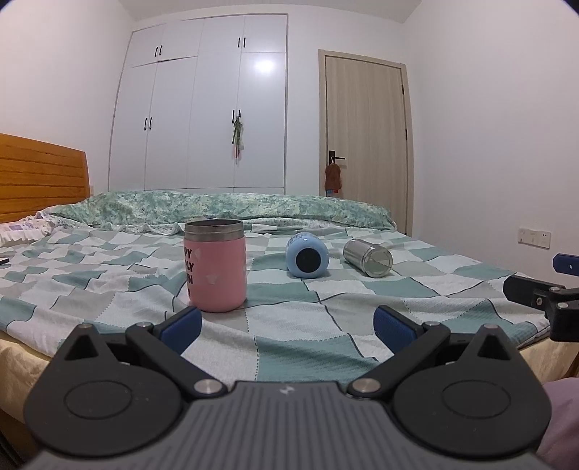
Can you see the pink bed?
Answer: no
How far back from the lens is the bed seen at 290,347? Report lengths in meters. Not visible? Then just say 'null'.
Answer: 0.22 m
